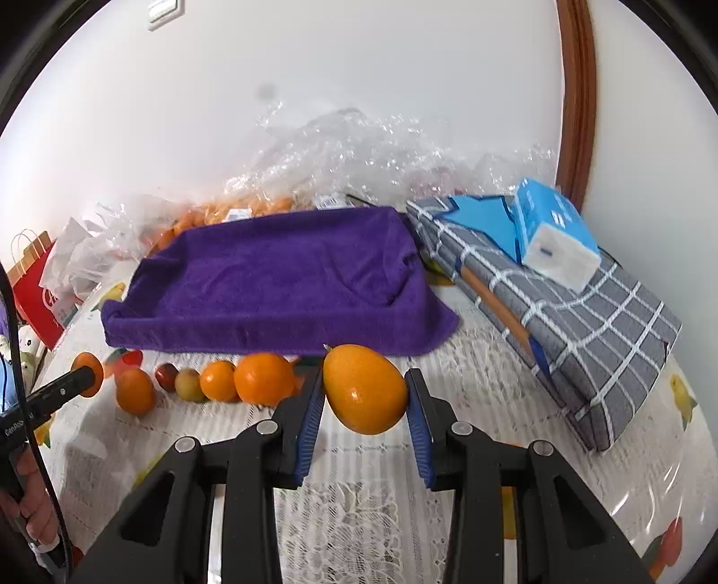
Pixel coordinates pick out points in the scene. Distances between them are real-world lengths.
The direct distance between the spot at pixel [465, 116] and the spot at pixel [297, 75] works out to 307 millimeters.
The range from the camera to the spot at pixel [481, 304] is 239 millimeters.
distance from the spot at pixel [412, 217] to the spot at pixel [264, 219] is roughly 205 millimeters
